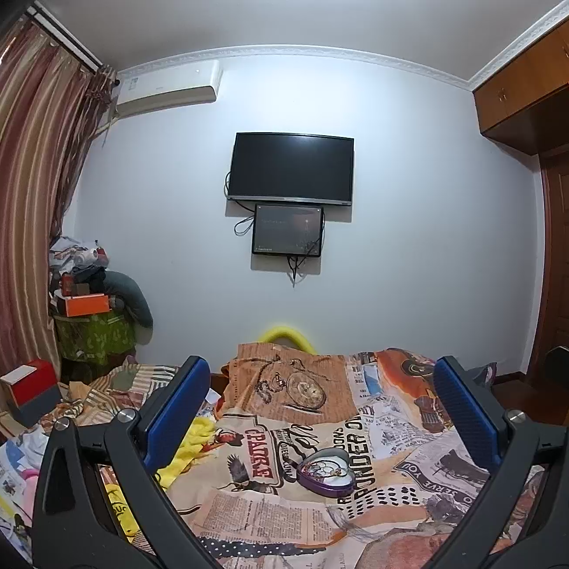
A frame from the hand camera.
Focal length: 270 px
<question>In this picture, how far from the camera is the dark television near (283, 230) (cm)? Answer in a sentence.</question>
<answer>In camera coordinates, the dark television near (283, 230) has a depth of 150.5 cm.</answer>
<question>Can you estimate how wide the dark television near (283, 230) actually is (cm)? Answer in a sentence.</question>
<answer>Width-wise, the dark television near (283, 230) comes in at 39.6 cm.</answer>
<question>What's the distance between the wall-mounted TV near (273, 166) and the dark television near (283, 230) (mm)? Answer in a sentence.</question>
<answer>In the real scene, the wall-mounted TV near (273, 166) and the dark television near (283, 230) are separated by 389 mm, point to point.</answer>
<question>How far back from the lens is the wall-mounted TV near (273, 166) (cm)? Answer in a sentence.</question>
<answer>Looking through the camera, the wall-mounted TV near (273, 166) is about 146.9 cm away.</answer>
